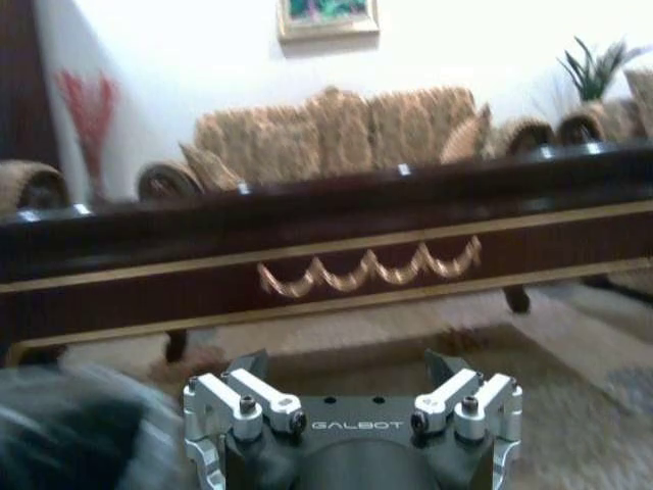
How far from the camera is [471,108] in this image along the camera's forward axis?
2323 millimetres

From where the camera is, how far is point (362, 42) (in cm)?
257.4

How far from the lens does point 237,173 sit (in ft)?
7.539

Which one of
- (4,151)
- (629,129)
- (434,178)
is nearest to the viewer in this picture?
(434,178)

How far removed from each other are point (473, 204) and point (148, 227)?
65.3cm

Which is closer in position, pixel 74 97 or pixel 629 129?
pixel 629 129

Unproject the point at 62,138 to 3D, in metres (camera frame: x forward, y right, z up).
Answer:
(2.552, -2.080, 0.656)

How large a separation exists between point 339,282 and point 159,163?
145.4 centimetres

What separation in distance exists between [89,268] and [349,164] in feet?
5.852

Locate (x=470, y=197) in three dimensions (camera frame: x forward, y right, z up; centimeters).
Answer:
(66.7, 28.6, 8.1)

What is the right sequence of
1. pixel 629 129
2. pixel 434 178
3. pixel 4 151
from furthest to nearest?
pixel 4 151 > pixel 629 129 > pixel 434 178

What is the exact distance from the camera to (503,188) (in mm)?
665

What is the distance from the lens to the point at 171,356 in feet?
4.574

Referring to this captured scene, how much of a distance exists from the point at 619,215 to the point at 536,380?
45.0 centimetres

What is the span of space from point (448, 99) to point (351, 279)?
6.599 feet

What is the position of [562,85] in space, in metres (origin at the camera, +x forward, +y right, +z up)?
(2.636, 1.874, 0.997)

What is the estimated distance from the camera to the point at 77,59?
2507 mm

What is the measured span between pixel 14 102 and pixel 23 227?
2.332m

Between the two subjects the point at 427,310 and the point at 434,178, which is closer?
the point at 434,178

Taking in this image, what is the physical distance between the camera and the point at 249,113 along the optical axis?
2326 millimetres

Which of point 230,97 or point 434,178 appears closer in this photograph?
point 434,178

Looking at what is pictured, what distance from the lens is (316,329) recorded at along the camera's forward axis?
1.507m

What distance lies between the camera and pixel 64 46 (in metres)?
2.496
